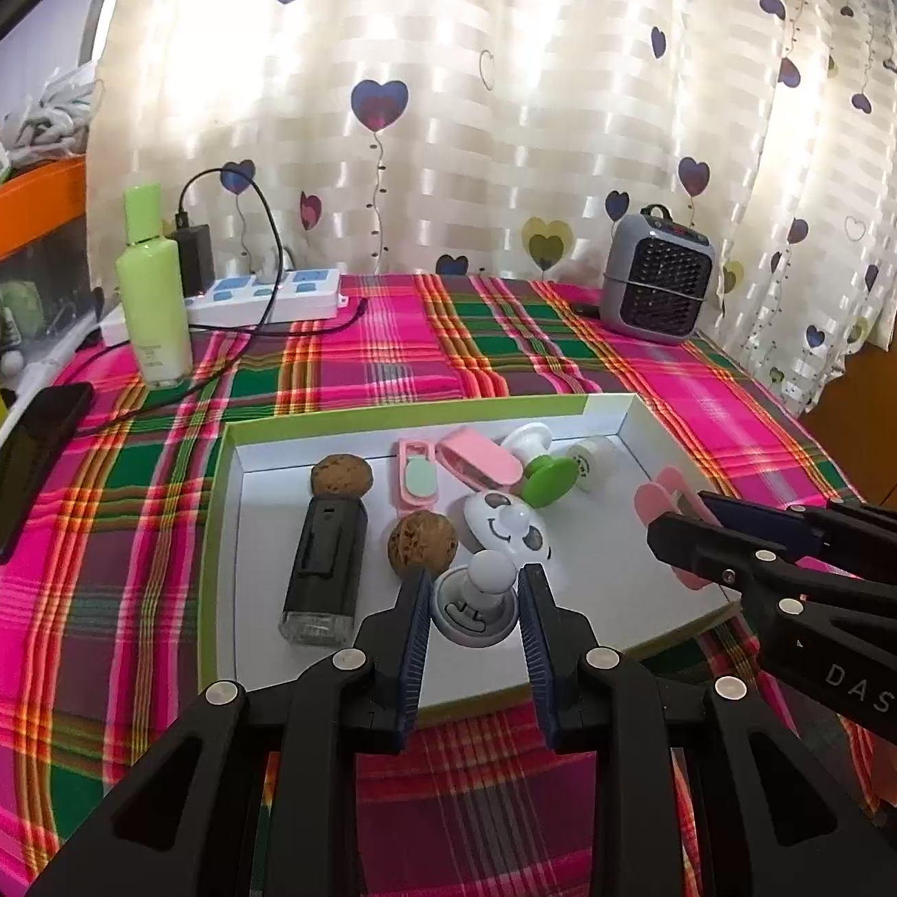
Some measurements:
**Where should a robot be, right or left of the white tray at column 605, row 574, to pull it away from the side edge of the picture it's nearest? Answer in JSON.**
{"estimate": "left"}

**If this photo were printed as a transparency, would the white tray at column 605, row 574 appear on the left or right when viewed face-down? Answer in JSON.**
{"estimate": "left"}

